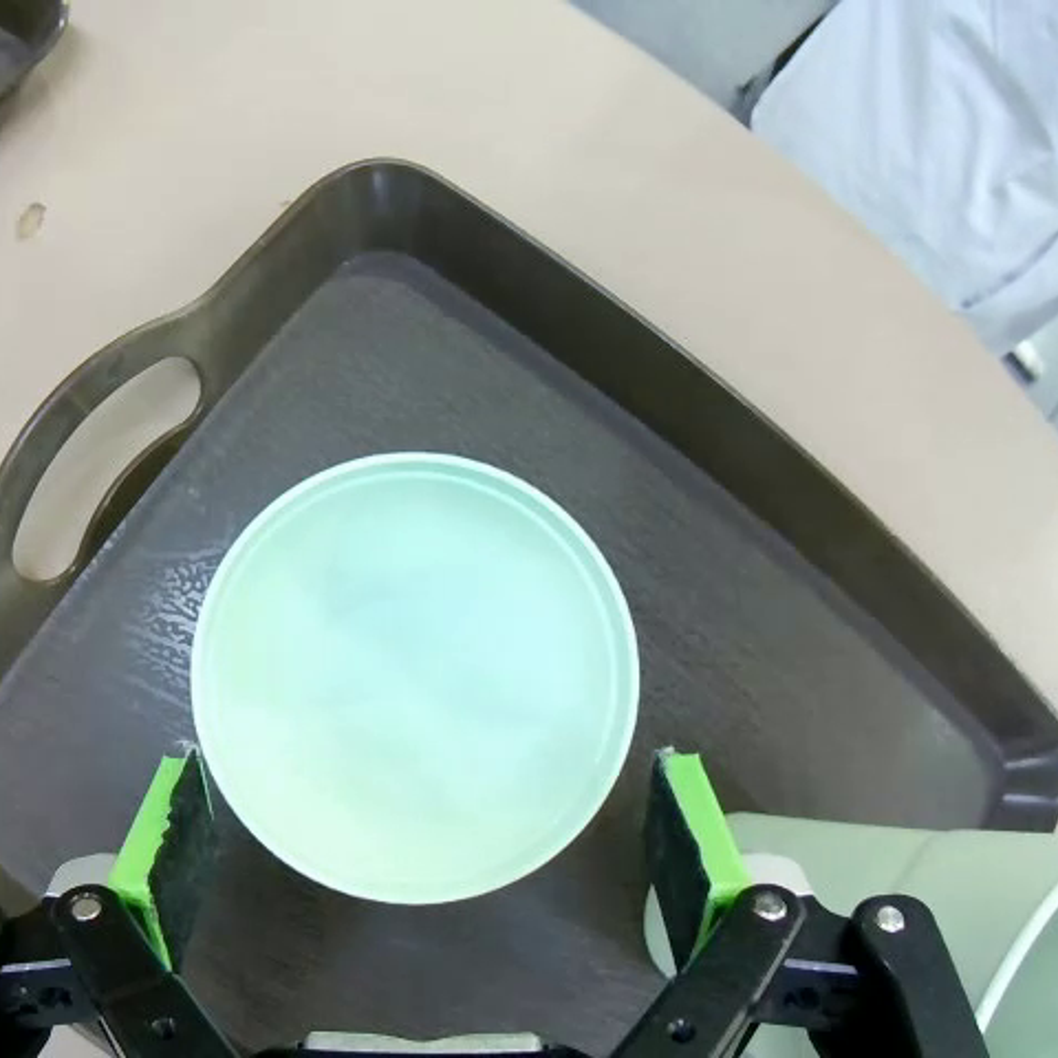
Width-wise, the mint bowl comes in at 11.2 centimetres.
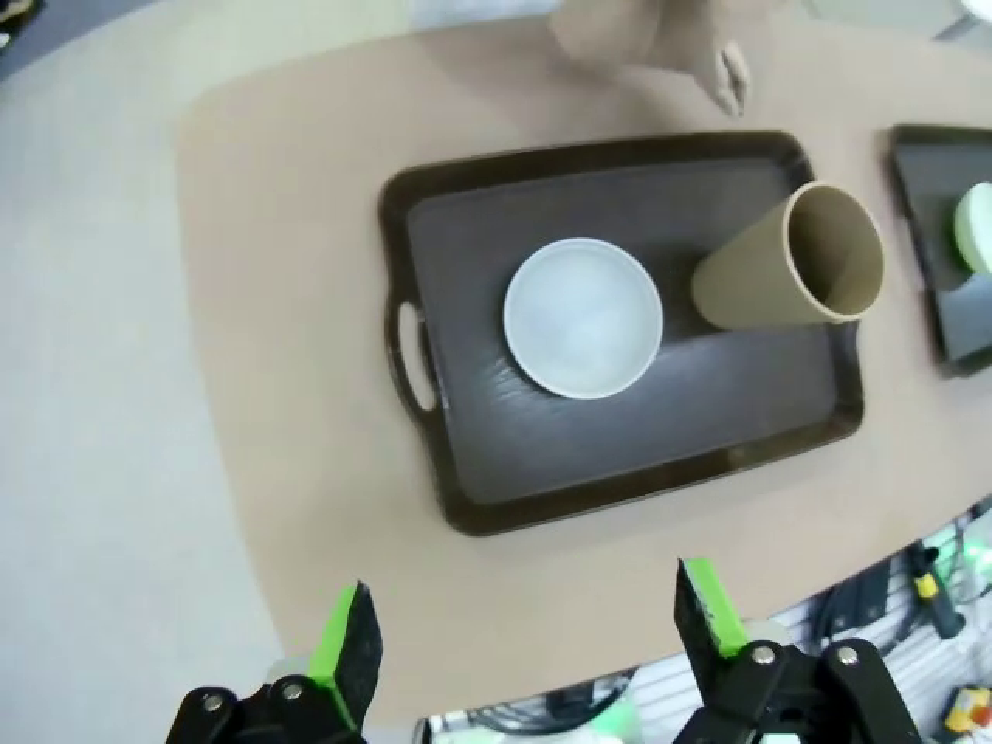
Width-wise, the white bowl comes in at 12.5 centimetres.
